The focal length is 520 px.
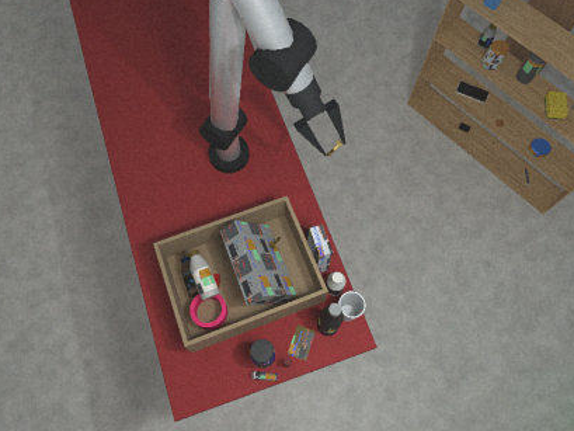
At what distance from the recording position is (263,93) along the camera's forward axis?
1.754 meters

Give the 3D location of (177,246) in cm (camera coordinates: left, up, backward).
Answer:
(31.7, -8.9, -148.3)

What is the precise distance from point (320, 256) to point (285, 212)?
0.791ft

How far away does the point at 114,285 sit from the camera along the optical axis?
2300 mm

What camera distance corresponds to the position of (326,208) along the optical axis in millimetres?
2449

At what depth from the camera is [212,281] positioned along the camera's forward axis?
1.409m

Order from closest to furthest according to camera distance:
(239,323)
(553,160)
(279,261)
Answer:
(239,323) < (279,261) < (553,160)

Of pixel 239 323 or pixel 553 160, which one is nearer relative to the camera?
pixel 239 323

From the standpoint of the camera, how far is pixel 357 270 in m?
2.339

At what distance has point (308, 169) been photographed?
8.283 ft

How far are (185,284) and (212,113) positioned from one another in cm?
48.8

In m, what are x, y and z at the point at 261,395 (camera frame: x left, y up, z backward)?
(0.105, -0.742, -2.138)

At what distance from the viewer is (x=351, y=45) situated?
2805mm

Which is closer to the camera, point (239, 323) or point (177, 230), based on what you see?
point (239, 323)

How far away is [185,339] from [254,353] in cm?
18.2

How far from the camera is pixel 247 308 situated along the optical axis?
1.479 metres

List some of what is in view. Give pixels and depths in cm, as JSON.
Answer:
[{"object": "bottle", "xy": [202, 275], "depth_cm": 140.1}, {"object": "box", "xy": [320, 247], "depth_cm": 137.0}, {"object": "card", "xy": [301, 343], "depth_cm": 144.7}]

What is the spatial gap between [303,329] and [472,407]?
1.078 metres
